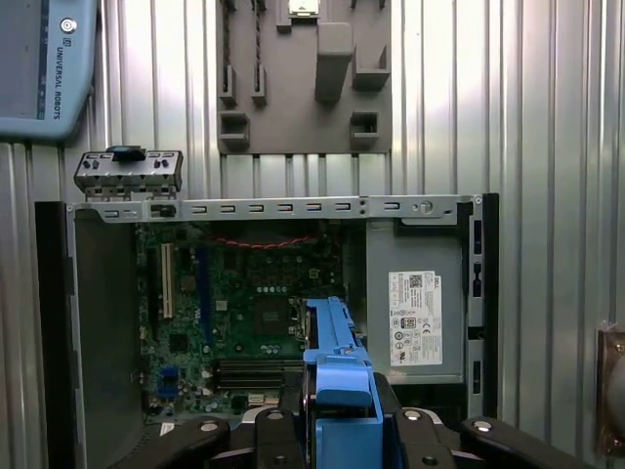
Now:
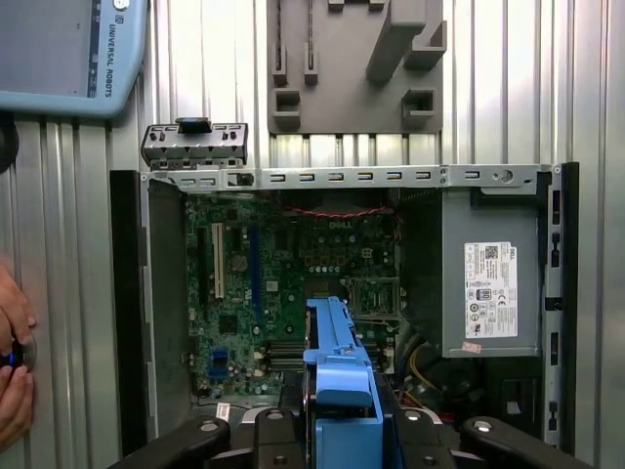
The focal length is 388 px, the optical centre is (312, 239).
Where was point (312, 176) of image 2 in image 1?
[232, 207]
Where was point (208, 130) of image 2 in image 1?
[142, 158]
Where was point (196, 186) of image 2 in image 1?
[120, 217]
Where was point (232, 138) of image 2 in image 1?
[164, 166]
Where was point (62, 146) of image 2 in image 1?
[16, 165]
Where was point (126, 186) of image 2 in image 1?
[52, 217]
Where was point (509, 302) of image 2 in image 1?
[433, 330]
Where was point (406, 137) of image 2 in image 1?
[356, 156]
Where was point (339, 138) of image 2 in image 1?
[289, 157]
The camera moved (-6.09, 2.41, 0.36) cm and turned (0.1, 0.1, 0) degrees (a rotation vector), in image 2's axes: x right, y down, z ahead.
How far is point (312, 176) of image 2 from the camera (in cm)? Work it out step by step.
In image 1: (232, 207)
Lens distortion: small
Corrected for the turn = (232, 207) rotated by (-0.1, -0.1, 0) degrees = (231, 208)
Shift in x = 231 − 312 = -81 px
Pixels from centre = 231 − 312 = -81 px
Depth = (focal length × move right − pixels from centre × move ahead) ÷ shift = (388 × (-6.09) − (-81) × 0.36) ÷ (-81) = (-2362.92 − (-29.16)) ÷ (-81) = -2333.76 ÷ (-81) = 28.8 cm
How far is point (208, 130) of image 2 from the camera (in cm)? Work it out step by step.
In image 1: (142, 158)
Lens distortion: small
Corrected for the turn = (142, 158) rotated by (-0.1, -0.1, 0) degrees = (141, 159)
Shift in x = 141 − 208 = -67 px
Pixels from centre = 141 − 312 = -171 px
Depth = (focal length × move right − pixels from centre × move ahead) ÷ shift = (388 × (-6.09) − (-171) × 0.36) ÷ (-67) = (-2362.92 − (-61.56)) ÷ (-67) = -2301.36 ÷ (-67) = 34.3 cm
